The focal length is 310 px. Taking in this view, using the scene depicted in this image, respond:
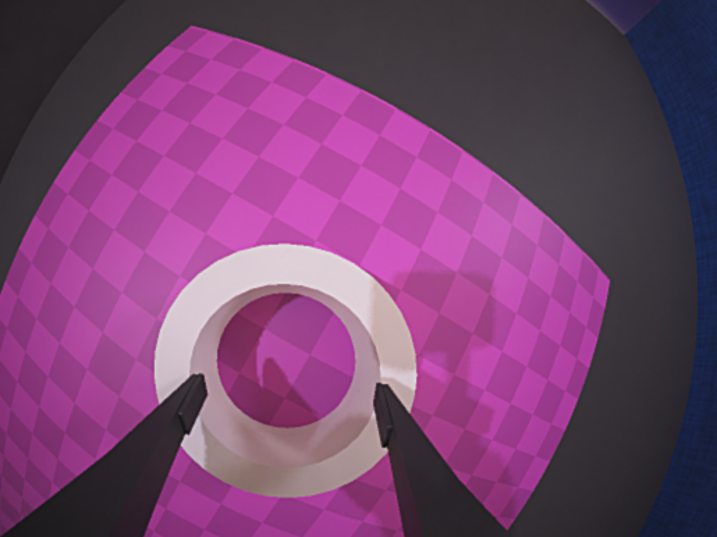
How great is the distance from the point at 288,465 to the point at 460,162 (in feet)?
0.681

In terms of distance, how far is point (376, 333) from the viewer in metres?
0.120

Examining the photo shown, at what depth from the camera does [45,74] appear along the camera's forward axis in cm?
22.3

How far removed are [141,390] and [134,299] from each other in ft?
0.174

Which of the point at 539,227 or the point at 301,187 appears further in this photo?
the point at 539,227

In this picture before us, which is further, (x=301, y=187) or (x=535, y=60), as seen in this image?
(x=535, y=60)

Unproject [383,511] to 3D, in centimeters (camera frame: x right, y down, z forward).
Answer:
(2.1, 15.4, 15.3)

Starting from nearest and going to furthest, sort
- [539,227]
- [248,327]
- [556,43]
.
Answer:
[248,327], [539,227], [556,43]

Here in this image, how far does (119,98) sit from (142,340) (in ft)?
0.587

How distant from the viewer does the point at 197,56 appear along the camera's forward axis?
17.0cm

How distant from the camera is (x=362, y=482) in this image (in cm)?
15.3

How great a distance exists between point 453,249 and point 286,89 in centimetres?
15.4

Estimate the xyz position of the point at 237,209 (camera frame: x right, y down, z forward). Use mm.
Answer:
(-68, -34, 162)

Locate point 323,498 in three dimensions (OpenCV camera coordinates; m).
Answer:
(-0.017, 0.138, 0.147)

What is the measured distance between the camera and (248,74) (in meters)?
0.177

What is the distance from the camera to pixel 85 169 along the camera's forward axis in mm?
141

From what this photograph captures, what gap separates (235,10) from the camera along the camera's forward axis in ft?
0.607

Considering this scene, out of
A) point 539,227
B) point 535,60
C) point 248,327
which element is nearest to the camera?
point 248,327

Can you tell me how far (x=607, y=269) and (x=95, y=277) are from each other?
0.407 m

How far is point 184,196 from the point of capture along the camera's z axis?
0.155 metres

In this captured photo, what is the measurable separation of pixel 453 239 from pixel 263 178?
0.122 m

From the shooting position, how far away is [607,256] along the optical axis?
9.05 inches
